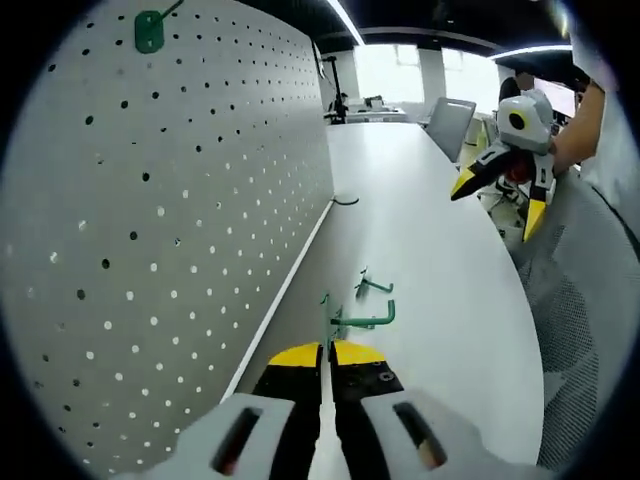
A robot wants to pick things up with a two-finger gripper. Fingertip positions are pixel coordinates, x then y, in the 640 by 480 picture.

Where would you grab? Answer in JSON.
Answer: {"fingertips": [[342, 292], [384, 278]]}

